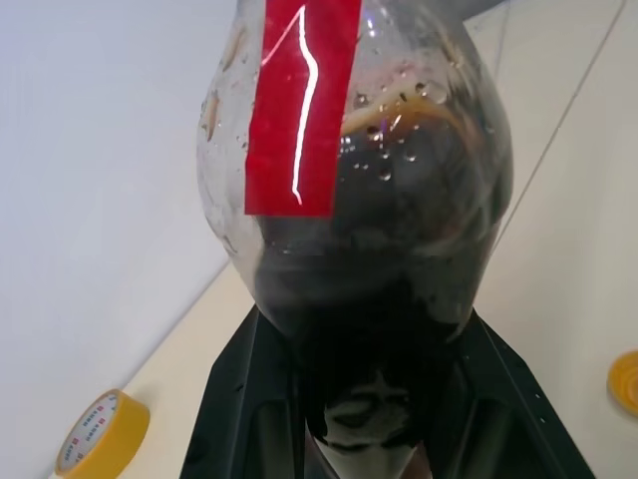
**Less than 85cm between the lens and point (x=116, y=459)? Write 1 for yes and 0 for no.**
1

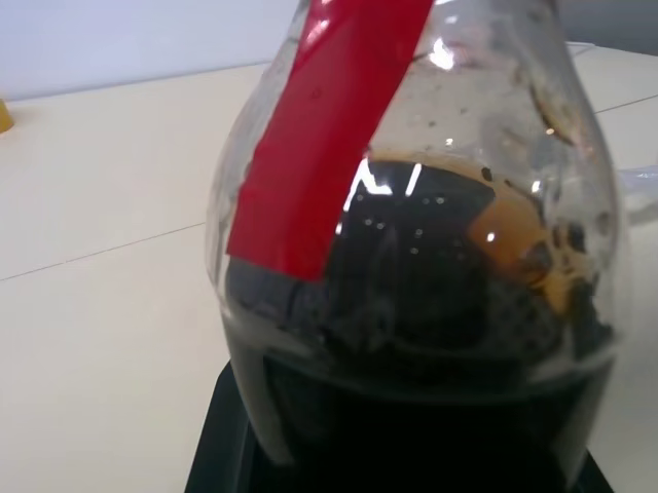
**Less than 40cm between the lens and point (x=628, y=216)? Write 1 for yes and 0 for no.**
1

